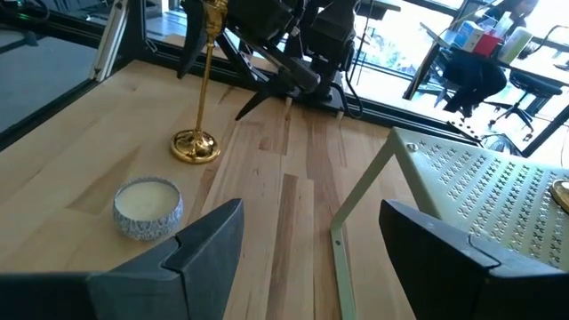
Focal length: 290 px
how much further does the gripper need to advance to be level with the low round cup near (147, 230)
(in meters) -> 0.126 meters.
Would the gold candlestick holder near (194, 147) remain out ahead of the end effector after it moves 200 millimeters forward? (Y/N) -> Y.
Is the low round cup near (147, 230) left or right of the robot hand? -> Left.
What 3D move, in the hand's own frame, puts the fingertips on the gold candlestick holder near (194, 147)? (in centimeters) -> Left by 13.9 centimeters; down by 6.1 centimeters; forward by 26.7 centimeters.
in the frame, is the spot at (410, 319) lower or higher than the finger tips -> Lower.
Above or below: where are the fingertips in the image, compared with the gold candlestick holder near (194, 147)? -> Below.
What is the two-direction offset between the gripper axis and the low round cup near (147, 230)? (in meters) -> Left by 0.142 meters; down by 0.096 meters.
